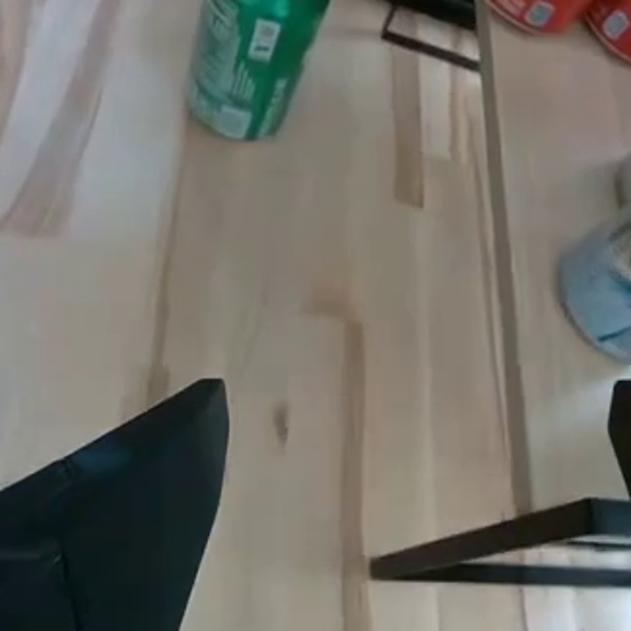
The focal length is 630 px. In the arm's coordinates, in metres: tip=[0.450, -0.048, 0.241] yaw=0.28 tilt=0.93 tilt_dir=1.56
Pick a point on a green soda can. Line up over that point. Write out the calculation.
Green soda can: pixel (266, 0)
Going straight down, the gripper lands at: (224, 571)
Error right in the picture ≈ -0.028 m, ignoring height (the point only appears right of the landing spot because of the viewpoint)
Error up in the picture ≈ 0.245 m
Picture right, in the arm's axes = (cos(yaw), sin(yaw)) = (cos(0.28), sin(0.28)) = (0.961, 0.276)
Picture up, in the arm's axes = (-sin(yaw), cos(yaw)) = (-0.276, 0.961)
Move = error right × picture right + error up × picture up = -0.028 × (0.961, 0.276) + 0.245 × (-0.276, 0.961) = (-0.095, 0.228) m
Goal = tip + move = (0.450, -0.048) + (-0.095, 0.228) = (0.355, 0.180) m
Length of the move = √((-0.095)² + 0.228²) = 0.247 m
Lined up before the move (within 0.02 m)? 0.247 ≥ 0.02, so no
